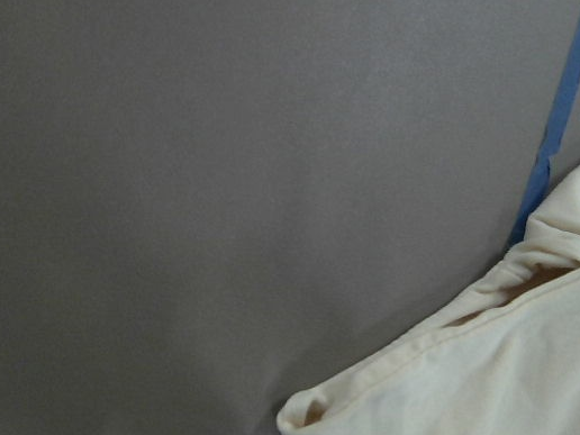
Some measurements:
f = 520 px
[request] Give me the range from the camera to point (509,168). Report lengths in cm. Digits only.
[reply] 19.9
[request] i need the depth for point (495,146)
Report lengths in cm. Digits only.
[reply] 19.7
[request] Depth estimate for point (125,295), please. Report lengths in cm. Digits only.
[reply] 15.0
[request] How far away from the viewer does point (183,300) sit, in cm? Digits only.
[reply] 15.5
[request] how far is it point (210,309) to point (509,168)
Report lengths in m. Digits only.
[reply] 0.126
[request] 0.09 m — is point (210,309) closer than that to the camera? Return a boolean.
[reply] false
